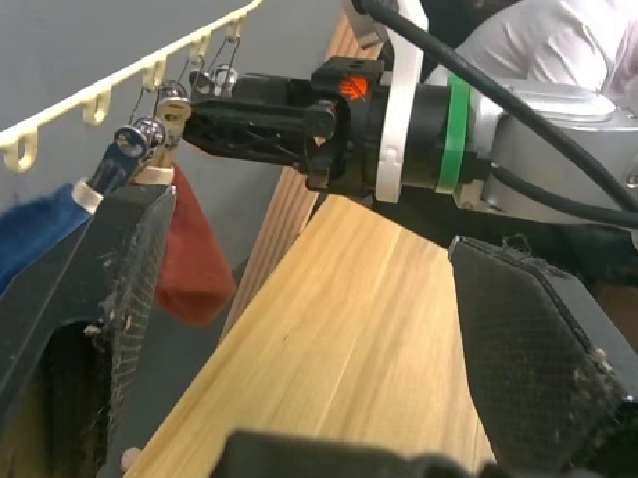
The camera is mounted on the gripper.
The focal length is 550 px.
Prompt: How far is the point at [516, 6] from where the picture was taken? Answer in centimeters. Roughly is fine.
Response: roughly 92 cm

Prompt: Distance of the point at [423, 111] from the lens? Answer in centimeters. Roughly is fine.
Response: roughly 22 cm

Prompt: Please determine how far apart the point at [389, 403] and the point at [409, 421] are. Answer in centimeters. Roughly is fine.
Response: roughly 2 cm

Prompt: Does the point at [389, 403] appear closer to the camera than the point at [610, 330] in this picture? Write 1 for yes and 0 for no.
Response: 0

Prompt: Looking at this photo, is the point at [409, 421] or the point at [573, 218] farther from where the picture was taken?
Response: the point at [409, 421]

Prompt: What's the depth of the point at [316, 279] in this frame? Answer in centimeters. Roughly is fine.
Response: roughly 55 cm

